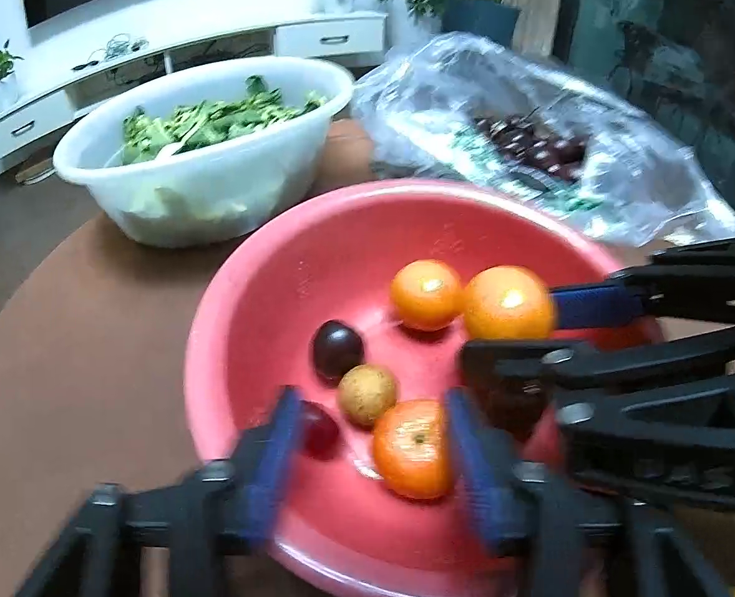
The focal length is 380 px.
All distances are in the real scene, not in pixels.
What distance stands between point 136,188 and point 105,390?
114 mm

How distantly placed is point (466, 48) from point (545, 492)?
0.298 metres

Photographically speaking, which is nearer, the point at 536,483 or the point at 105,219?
the point at 536,483

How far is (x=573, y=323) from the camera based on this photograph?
14.6cm

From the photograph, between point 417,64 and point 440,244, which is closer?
point 440,244

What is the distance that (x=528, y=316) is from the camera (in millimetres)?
133

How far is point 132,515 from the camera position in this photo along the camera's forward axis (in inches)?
2.47

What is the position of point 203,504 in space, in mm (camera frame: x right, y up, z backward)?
(-33, -41, -64)

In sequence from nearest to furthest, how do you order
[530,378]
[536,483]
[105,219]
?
[536,483] → [530,378] → [105,219]

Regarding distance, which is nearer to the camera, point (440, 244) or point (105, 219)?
point (440, 244)

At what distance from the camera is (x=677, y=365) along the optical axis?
68 mm

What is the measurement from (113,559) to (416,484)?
0.341ft

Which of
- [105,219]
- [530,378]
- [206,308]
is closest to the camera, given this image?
[530,378]

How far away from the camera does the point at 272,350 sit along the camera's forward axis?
0.161 m

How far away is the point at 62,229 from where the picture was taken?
1.033 metres

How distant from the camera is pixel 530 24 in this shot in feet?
5.724

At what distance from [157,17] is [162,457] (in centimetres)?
204.4

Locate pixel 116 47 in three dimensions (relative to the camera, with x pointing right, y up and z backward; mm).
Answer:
(-1172, 1167, -1213)

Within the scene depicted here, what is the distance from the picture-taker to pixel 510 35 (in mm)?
1652

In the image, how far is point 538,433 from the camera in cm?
15.9

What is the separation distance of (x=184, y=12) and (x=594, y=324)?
2092 mm

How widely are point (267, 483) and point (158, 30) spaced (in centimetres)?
209.8

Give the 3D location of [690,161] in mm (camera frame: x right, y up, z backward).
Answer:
(254, 108, -208)
